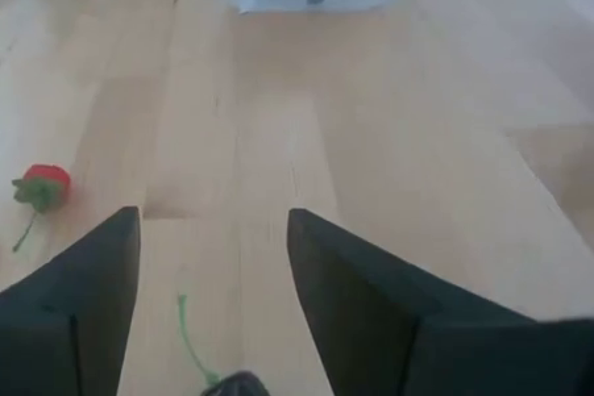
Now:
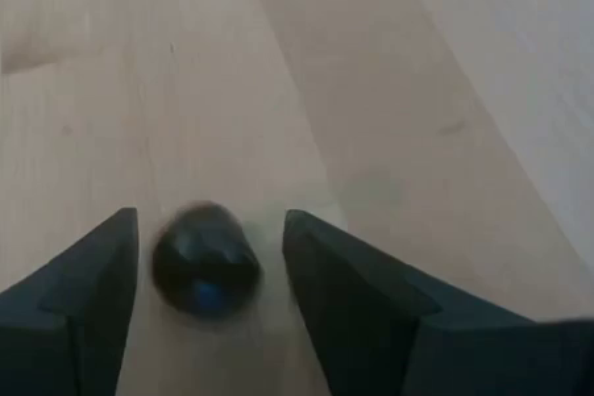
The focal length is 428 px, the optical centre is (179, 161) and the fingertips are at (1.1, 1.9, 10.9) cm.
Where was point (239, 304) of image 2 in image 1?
out of view
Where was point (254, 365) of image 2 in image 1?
out of view
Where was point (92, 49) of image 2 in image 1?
[211, 215]
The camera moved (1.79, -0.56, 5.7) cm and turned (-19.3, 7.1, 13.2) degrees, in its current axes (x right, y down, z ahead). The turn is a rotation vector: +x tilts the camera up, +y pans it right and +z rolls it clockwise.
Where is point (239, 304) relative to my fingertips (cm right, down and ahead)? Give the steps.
Same point in image 1: out of view, so can't triangulate
Estimated depth ≈ 10.2 cm
Right of the camera = (x - centre x) * depth / focal length = (239 - 179) * 10.2 / 428 = 1.4 cm
Down from the camera = (y - centre y) * depth / focal length = (304 - 161) * 10.2 / 428 = 3.4 cm
Offset = (right, down, depth) - fingertips = (1.4, 3.4, 10.2) - (1.1, 1.9, 10.9) = (0.3, 1.5, -0.7) cm
Between the fingers? maybe
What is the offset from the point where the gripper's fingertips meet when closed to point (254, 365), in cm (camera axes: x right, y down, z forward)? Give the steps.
Same point in image 1: out of view, so can't triangulate
Estimated depth ≈ 9.9 cm
Right of the camera = (x - centre x) * depth / focal length = (254 - 179) * 9.9 / 428 = 1.7 cm
Down from the camera = (y - centre y) * depth / focal length = (365 - 161) * 9.9 / 428 = 4.7 cm
Offset = (right, down, depth) - fingertips = (1.7, 4.7, 9.9) - (1.1, 1.9, 10.9) = (0.6, 2.8, -1.0) cm
Between the fingers? no
